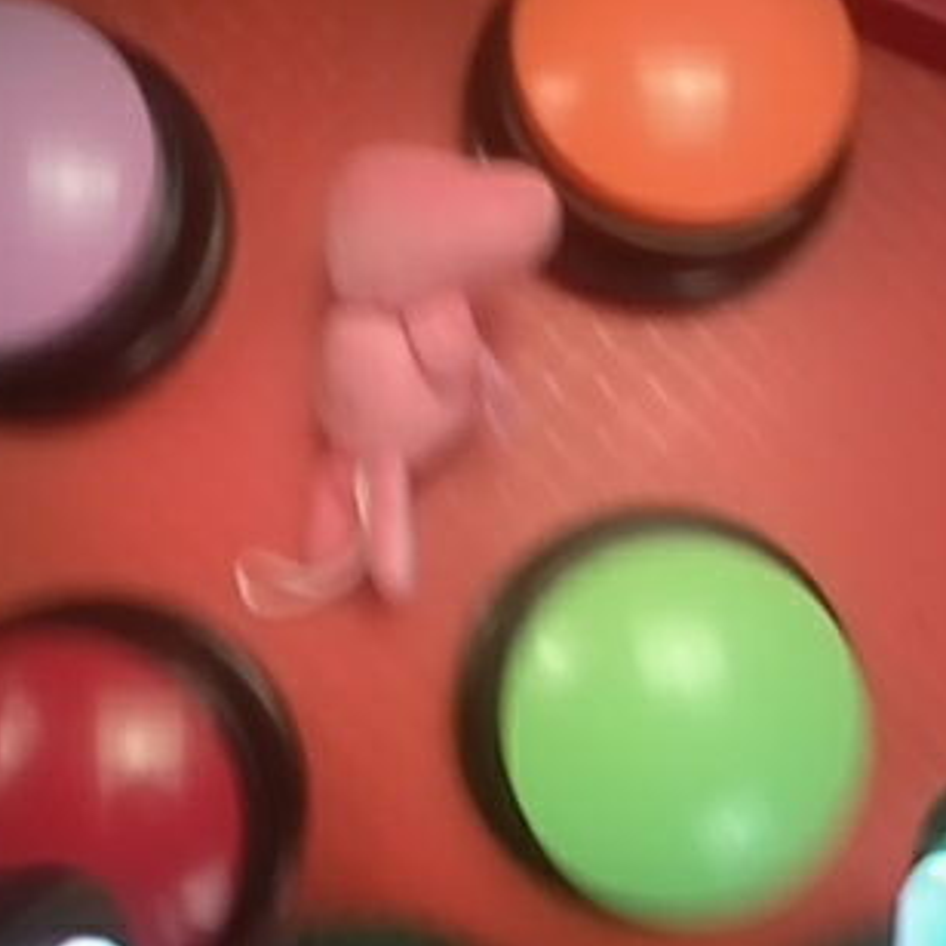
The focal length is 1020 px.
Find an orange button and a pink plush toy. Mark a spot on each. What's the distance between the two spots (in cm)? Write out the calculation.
Orange button: at (686, 50), depth: about 19.6 cm
Pink plush toy: at (425, 225), depth: about 18.2 cm
Gap across the image: about 6.4 cm
Depth gap = 19.6 - 18.2 = 1.4 cm
Straight-line distance = sqrt(gap across the image^2 + depth gap^2) = sqrt(6.4^2 + 1.4^2) = 6.6 cm
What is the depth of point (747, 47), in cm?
19.8
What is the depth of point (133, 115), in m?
0.19
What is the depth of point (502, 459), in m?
0.22
